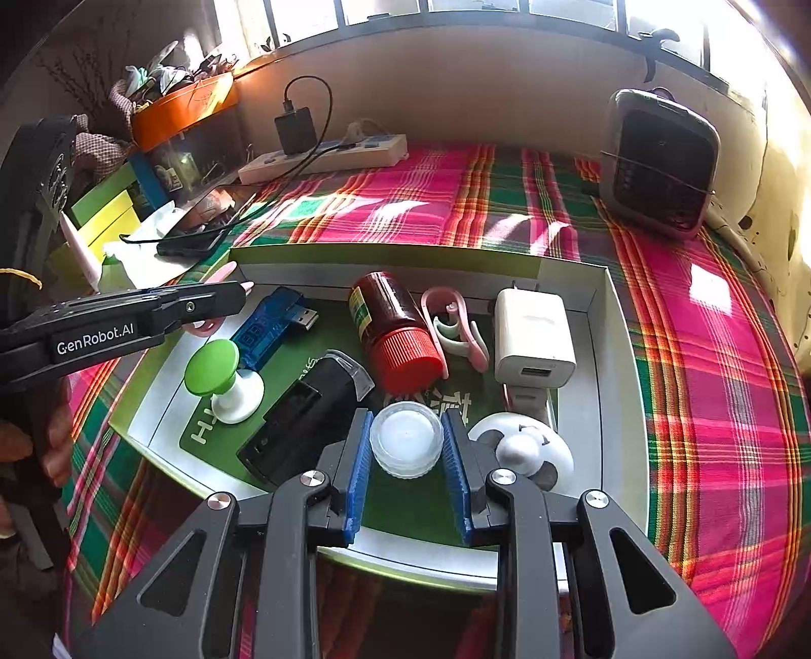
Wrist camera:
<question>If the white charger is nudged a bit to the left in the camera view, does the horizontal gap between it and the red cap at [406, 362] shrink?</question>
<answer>yes</answer>
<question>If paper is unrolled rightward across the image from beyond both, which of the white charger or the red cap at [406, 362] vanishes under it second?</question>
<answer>the white charger</answer>
